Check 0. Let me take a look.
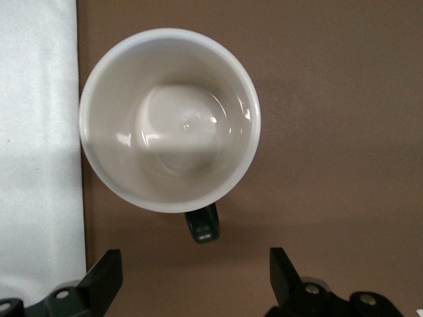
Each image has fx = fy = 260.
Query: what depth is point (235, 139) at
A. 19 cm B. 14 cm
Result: A
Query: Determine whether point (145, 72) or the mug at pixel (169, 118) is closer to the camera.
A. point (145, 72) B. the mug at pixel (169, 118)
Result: A
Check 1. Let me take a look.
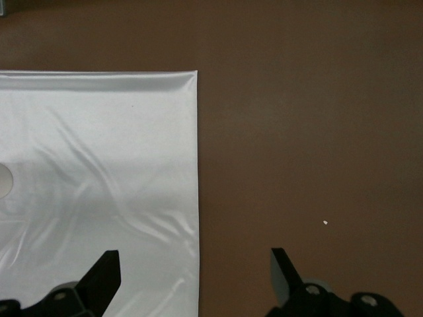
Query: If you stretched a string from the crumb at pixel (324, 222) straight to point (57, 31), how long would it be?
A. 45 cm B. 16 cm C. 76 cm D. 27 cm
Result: C
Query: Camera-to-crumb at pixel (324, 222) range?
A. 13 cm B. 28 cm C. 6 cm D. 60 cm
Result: D
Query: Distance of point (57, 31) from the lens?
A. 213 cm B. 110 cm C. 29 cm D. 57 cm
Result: D
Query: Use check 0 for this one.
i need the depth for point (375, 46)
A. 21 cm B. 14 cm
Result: A
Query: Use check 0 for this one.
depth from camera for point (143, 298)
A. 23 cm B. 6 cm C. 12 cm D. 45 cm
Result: A
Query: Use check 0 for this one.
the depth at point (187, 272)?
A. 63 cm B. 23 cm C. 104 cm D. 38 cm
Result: B
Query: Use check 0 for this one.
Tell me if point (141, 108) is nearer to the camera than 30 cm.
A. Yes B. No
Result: A
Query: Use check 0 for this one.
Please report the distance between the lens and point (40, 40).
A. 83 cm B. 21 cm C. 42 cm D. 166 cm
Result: B
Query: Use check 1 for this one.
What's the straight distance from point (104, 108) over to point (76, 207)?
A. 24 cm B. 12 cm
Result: A
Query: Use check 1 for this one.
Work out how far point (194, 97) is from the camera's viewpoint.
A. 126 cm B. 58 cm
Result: B
